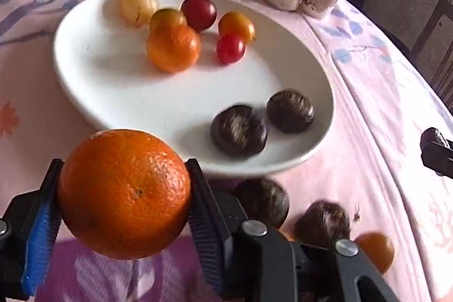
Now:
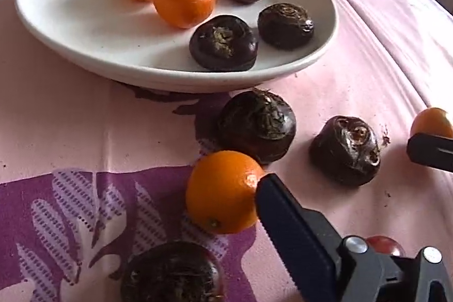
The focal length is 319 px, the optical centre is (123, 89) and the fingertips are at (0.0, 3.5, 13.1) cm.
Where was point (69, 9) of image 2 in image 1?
[100, 71]
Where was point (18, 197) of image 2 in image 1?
[64, 256]
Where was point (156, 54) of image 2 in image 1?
[180, 131]
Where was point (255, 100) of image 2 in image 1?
[263, 189]
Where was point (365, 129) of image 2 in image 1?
[342, 213]
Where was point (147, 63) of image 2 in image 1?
[172, 140]
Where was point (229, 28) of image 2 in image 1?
[246, 117]
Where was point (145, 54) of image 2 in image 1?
[170, 130]
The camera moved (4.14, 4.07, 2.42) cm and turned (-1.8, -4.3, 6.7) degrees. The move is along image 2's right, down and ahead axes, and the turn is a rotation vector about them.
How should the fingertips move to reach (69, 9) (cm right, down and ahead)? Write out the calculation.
In image 1: (100, 71)
Lens distortion: small
Corrected for the turn = (100, 71) rotated by (1.8, 4.3, -6.7) degrees = (121, 62)
Shift in y = 62 - 9 = 53 px
Pixels from centre = 62 - 89 = -27 px
Depth = (focal length × move down - pixels from centre × move ahead) / shift = (319 × 4.07 - (-27) × 2.42) / 53 = (1298.33 - (-65.34)) / 53 = 1363.67 / 53 = 25.7 cm
Right of the camera ≈ -4.5 cm
Down from the camera ≈ -6.7 cm
From the fingertips = (right, down, depth) - fingertips = (-4.5, -6.7, 25.7) - (0.0, 3.5, 13.1) = (-4.5, -10.2, 12.6) cm
Between the fingers? no
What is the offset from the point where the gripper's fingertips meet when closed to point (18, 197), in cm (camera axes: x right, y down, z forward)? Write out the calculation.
In image 1: (64, 256)
Lens distortion: large, but it mostly cancels out here
Corrected for the turn = (64, 256) rotated by (1.8, 4.3, -6.7) degrees = (108, 246)
Shift in x = 108 - 18 = 90 px
Pixels from centre = 108 - 123 = -15 px
Depth = (focal length × move right - pixels from centre × move ahead) / shift = (319 × 4.14 - (-15) × 2.42) / 90 = (1320.66 - (-36.3)) / 90 = 1356.96 / 90 = 15.1 cm
Right of the camera ≈ -5.4 cm
Down from the camera ≈ 5.5 cm
From the fingertips = (right, down, depth) - fingertips = (-5.4, 5.5, 15.1) - (0.0, 3.5, 13.1) = (-5.4, 2.0, 2.0) cm
Between the fingers? no
